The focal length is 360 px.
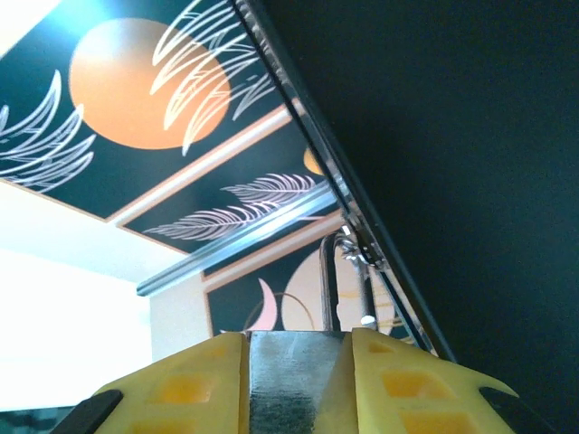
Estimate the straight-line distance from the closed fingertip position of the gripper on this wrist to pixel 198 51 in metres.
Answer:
0.509

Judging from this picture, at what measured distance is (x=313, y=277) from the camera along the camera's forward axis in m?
0.802

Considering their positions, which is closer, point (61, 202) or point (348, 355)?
point (348, 355)

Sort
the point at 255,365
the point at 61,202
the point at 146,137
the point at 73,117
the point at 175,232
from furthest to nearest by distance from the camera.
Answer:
the point at 175,232
the point at 61,202
the point at 146,137
the point at 73,117
the point at 255,365

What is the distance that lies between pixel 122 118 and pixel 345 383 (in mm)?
594

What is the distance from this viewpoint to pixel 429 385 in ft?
0.223

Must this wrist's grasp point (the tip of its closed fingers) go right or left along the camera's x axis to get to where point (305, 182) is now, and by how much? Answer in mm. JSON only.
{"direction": "right", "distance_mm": 35}

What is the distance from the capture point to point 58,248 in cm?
80.2

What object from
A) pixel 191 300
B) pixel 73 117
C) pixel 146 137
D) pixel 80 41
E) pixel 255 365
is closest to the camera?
pixel 255 365

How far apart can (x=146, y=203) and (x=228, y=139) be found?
0.781ft

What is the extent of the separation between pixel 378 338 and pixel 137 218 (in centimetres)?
78.1

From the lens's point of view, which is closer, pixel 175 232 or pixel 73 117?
pixel 73 117

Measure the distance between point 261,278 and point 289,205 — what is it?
0.621 feet

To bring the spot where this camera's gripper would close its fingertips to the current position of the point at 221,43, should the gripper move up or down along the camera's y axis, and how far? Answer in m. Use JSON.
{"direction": "up", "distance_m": 0.284}

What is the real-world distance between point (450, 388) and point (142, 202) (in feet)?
2.484

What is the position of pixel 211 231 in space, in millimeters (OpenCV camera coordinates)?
(-195, 28, 894)

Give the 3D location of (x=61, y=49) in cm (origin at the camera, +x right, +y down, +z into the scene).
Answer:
(-29.2, -22.0, 45.3)

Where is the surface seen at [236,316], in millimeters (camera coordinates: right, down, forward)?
(-128, 233, 866)

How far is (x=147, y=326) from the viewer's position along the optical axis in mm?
1008

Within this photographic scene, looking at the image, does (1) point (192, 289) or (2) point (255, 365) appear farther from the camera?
(1) point (192, 289)

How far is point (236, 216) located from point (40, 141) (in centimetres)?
42.0

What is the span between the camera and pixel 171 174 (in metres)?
0.692

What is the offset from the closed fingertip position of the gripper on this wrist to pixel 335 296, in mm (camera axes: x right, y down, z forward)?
(12, -11, 16)

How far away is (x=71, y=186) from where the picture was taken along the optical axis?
654 mm

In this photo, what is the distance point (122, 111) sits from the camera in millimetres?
551

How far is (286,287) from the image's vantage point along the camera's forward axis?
2.708 ft

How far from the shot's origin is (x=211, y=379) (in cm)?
6.8
